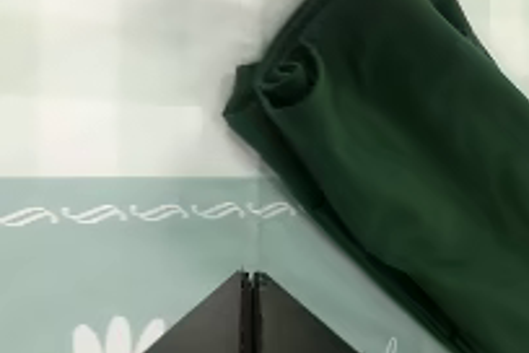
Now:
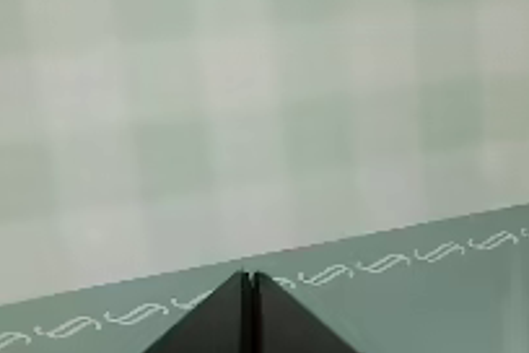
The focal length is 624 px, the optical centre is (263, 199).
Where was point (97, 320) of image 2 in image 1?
[53, 213]
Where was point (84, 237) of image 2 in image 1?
[54, 123]
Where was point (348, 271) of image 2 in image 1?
[294, 208]
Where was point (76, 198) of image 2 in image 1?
[53, 82]
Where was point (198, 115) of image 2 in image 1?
[180, 31]
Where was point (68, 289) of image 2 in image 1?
[28, 175]
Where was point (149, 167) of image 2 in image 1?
[128, 68]
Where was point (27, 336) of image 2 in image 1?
out of view
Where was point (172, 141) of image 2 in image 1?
[153, 49]
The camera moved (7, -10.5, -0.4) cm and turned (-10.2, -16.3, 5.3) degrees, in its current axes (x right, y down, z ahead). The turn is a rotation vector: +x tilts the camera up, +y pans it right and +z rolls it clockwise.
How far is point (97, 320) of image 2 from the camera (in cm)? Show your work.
In image 1: (53, 213)
Lens distortion: small
With the camera's turn undone = (53, 213) rotated by (10.2, 16.3, -5.3) degrees = (234, 113)
Disparity in y = 113 - 320 = -207 px
Pixels from centre = 113 - 199 = -86 px
Depth = (focal length * move down - pixels from centre * move ahead) / disparity = (624 * (-10.5) - (-86) * (-0.4)) / (-207) = (-6552 - 34.4) / (-207) = -6586.4 / (-207) = 31.8 cm
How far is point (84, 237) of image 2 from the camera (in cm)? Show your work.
In image 1: (54, 123)
Lens distortion: small
With the camera's turn undone = (54, 123) rotated by (10.2, 16.3, -5.3) degrees = (224, 25)
Disparity in y = 25 - 237 = -212 px
Pixels from centre = 25 - 199 = -174 px
Depth = (focal length * move down - pixels from centre * move ahead) / disparity = (624 * (-10.5) - (-174) * (-0.4)) / (-212) = (-6552 - 69.6) / (-212) = -6621.6 / (-212) = 31.2 cm
